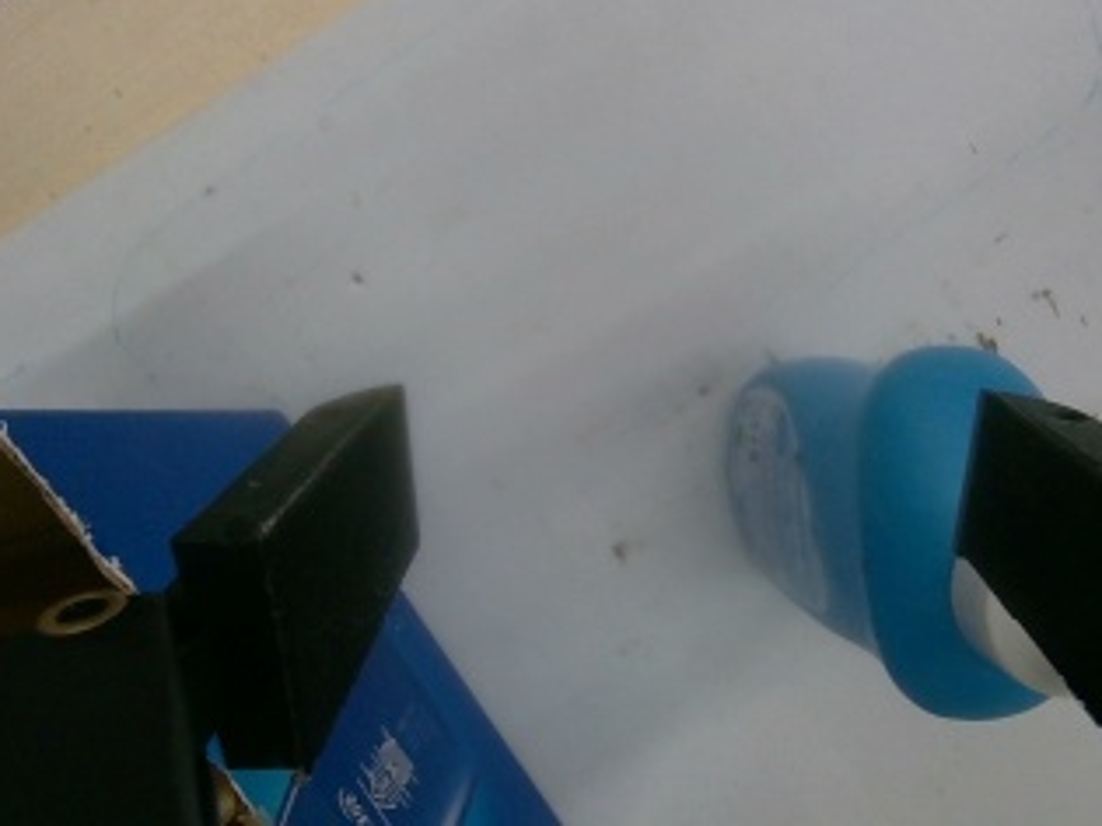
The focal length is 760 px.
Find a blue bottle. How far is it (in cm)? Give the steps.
Pixel: (851, 435)
Edge pixels: (882, 369), (885, 667)
Apparent size = sqrt((885 - 882)^2 + (667 - 369)^2) = 298 px
Physical size ≈ 6.6 cm
Depth = focal length * physical size / apparent size = 760 * 6.6 / 298 = 16.8 cm
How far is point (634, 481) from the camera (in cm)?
31.9
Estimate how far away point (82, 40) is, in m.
0.323
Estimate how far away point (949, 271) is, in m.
0.324
